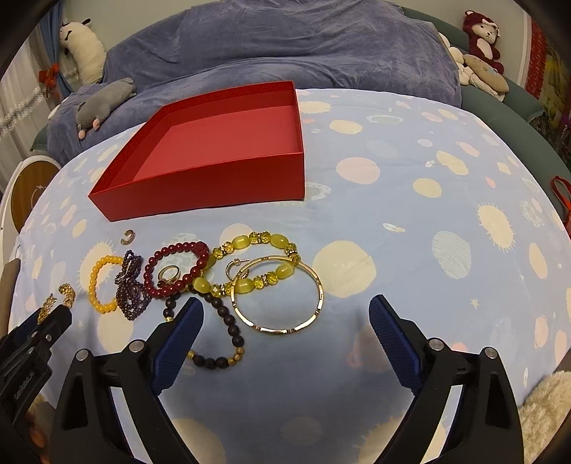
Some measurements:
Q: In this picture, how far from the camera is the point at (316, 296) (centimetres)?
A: 15 centimetres.
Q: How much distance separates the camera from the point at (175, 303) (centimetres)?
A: 15 centimetres.
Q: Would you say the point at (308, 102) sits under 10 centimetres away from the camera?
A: Nope.
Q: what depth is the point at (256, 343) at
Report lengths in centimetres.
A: 13 centimetres.
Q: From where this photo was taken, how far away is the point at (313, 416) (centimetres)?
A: 10 centimetres.
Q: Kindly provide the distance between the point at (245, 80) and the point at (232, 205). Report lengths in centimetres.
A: 77 centimetres.
